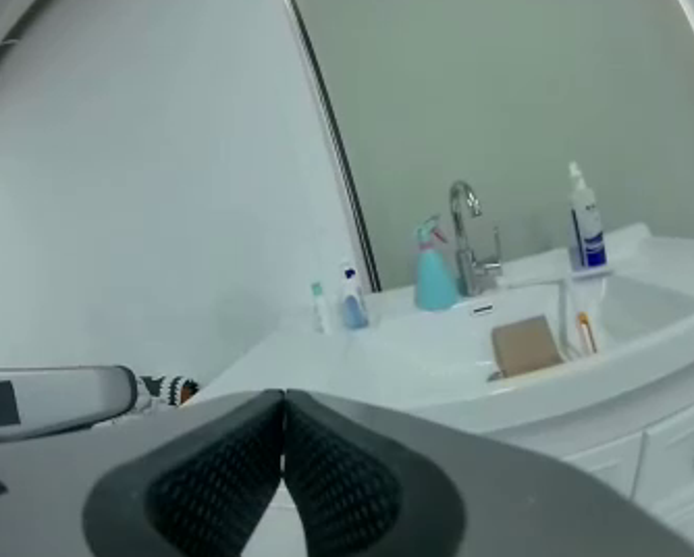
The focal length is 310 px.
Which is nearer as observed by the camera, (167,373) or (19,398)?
(19,398)

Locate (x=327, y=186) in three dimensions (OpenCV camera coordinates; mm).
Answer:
(-49, -251, 830)

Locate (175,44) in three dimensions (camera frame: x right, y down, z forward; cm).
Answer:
(-58.0, -83.1, 81.4)

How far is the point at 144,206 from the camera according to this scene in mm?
928

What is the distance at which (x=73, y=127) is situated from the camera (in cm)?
93.2

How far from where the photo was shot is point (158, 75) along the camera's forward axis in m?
0.841

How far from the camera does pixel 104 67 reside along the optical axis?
866mm

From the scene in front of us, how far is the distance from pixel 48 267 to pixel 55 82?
937mm

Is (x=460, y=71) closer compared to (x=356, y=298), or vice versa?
(x=356, y=298)

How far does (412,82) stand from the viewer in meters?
0.912

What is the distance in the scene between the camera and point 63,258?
1.038 meters

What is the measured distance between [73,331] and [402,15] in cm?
186.3

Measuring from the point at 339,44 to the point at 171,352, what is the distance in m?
1.248

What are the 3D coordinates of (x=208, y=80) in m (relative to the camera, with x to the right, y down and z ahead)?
(-0.429, -0.644, 0.821)

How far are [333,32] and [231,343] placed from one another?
1.128 metres

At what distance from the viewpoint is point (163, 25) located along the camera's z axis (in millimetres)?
807

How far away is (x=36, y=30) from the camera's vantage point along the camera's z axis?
88.5cm

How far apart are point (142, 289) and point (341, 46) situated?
1131 millimetres

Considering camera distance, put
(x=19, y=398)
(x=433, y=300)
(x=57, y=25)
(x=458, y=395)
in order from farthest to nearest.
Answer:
(x=57, y=25)
(x=433, y=300)
(x=458, y=395)
(x=19, y=398)

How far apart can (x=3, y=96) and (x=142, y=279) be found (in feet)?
5.660

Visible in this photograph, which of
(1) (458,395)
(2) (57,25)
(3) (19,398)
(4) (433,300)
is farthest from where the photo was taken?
(2) (57,25)

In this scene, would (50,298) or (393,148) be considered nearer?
(393,148)

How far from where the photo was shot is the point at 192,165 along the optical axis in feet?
2.878
